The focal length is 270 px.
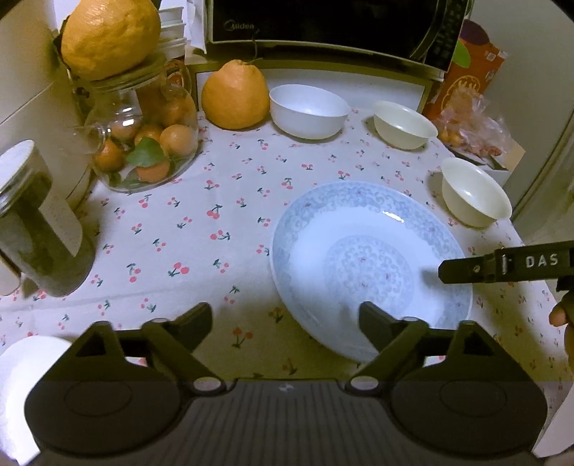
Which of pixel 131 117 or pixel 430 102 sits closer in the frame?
pixel 131 117

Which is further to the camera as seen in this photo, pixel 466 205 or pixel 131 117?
pixel 466 205

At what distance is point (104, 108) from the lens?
18.9cm

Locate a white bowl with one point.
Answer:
[309, 111]

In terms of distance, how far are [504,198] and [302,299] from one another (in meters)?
0.305

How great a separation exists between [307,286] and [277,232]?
0.151ft

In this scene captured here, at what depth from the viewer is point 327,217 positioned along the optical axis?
0.244m

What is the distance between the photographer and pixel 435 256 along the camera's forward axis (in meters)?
0.226

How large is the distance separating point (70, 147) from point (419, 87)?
611mm

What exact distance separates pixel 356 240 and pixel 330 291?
0.196 feet

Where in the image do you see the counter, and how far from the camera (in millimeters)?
[201,229], 226 millimeters

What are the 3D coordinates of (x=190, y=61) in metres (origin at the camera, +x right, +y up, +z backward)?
(-0.149, 0.287, -0.329)

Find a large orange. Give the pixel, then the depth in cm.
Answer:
[235, 95], 29.0 cm

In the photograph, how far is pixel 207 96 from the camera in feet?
0.991

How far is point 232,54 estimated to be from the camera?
1.149ft

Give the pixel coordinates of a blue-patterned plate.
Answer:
(370, 265)

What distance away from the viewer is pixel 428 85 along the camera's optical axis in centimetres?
44.5

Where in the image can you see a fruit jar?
[144, 143]

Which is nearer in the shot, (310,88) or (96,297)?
(96,297)

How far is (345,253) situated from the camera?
0.728 ft

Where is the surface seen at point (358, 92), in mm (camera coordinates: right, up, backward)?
(139, 286, -434)

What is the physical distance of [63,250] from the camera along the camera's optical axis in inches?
6.06
